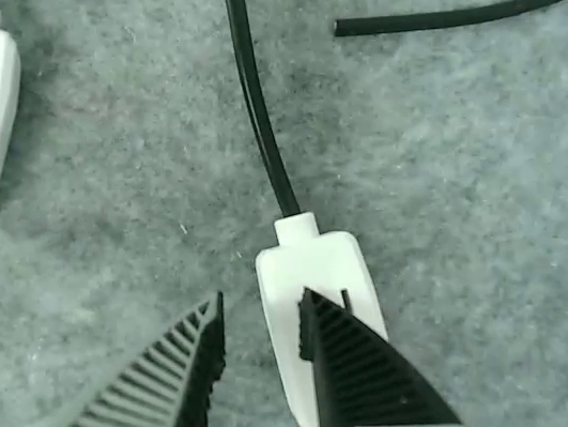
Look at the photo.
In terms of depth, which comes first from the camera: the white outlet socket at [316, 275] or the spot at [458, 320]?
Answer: It looks like the white outlet socket at [316, 275] is nearer.
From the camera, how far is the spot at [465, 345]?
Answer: Depth: 16.2 centimetres.
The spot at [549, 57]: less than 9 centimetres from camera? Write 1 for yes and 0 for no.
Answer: 0
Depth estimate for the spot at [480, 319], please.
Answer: 16.1 centimetres, roughly.
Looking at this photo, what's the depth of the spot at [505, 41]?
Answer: Somewhere near 14.8 centimetres.
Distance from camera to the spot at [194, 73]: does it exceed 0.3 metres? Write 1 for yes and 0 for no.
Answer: 0
